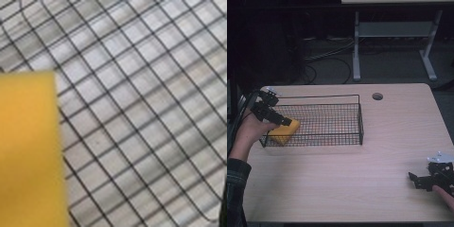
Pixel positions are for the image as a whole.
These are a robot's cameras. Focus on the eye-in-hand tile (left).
farther from camera: the spot at pixel (56, 226) or the spot at pixel (87, 50)?
The spot at pixel (87, 50).
Is the spot at pixel (6, 198) or is the spot at pixel (214, 34) the farther one from the camera?
The spot at pixel (214, 34).
What's the distance from my viewpoint to the spot at pixel (129, 139)? Measure in cm.
Approx. 22.7 cm.
Let me know whether the spot at pixel (99, 52) is farther from the camera than 9.7 cm.
Yep.
Range to the spot at pixel (212, 168)? Measure in cm.
Approx. 23.0 cm.
